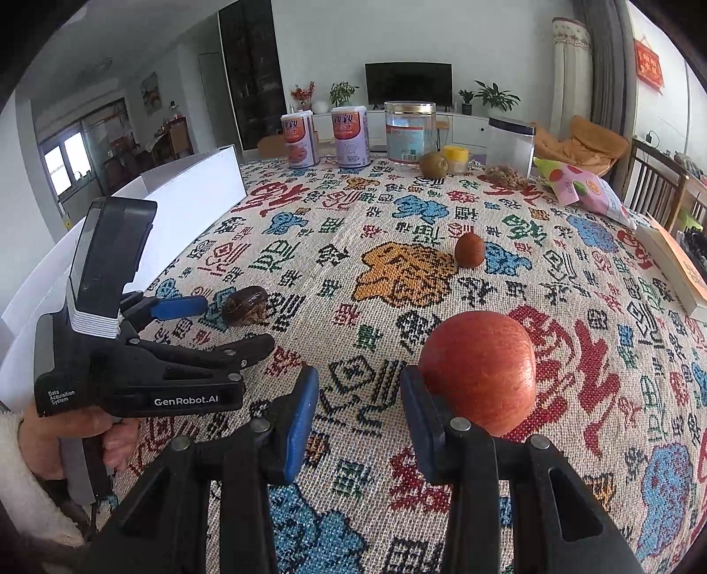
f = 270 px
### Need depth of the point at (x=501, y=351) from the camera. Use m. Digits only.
0.099

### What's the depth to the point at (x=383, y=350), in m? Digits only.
0.186

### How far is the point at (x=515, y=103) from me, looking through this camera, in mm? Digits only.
1770

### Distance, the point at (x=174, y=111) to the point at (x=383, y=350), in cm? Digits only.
499.5

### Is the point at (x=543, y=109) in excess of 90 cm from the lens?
Yes.

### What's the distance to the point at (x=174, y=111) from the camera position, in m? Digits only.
2.760

